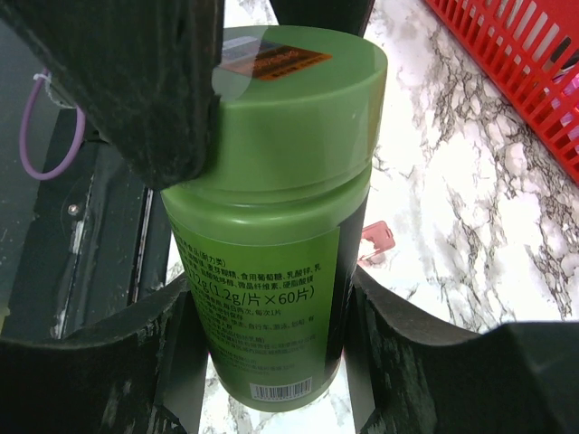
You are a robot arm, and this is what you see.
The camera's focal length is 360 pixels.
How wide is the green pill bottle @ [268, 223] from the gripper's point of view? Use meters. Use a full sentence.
From the image, the width of the green pill bottle @ [268, 223] is estimated at 0.046 meters.
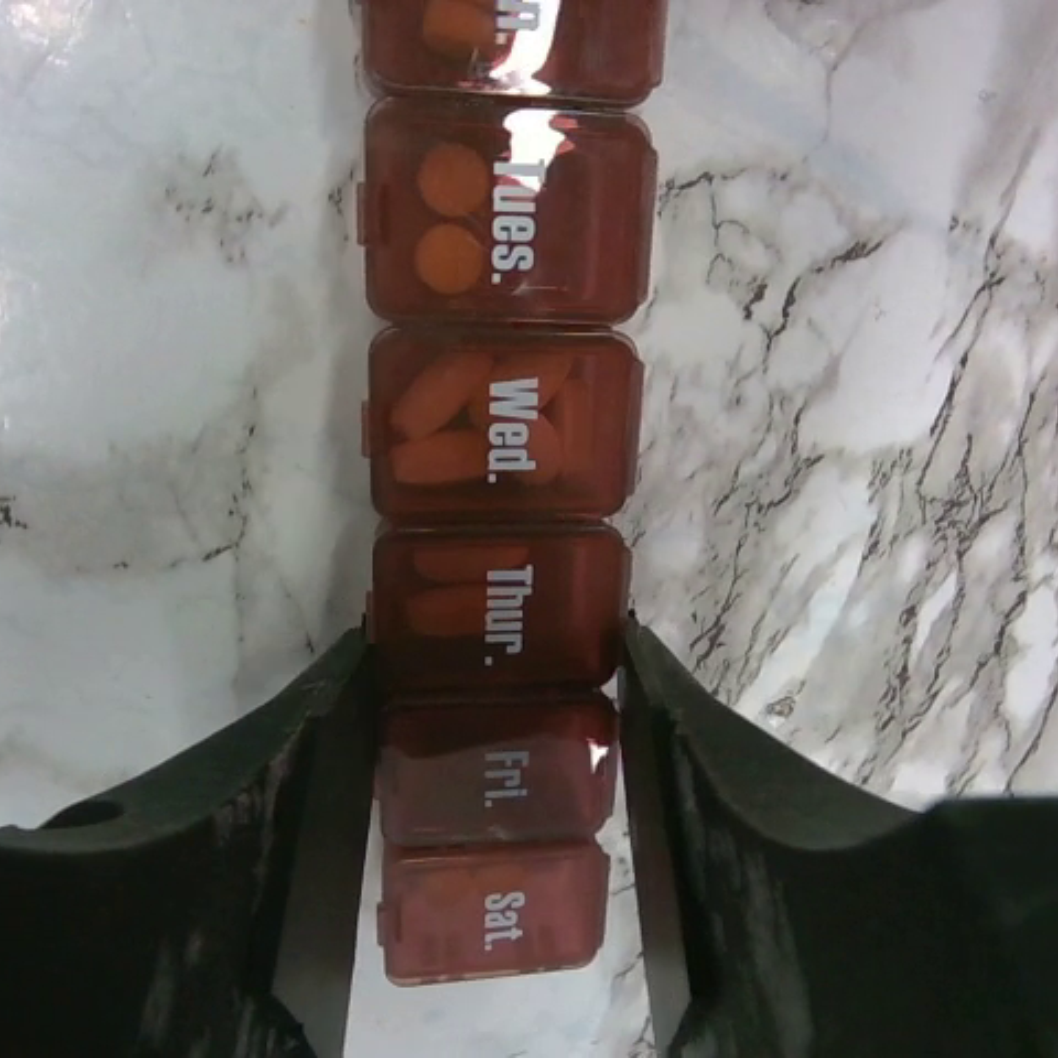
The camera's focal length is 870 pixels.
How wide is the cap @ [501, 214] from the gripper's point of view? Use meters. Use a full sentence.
From the image, the width of the cap @ [501, 214] is estimated at 0.028 meters.
